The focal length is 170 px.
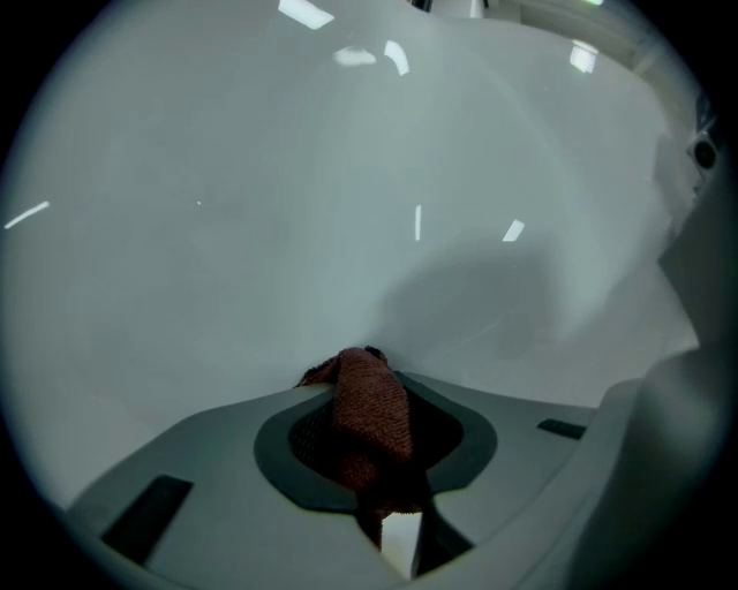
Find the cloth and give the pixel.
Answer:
[371,405]

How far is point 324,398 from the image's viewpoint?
7.1 cm
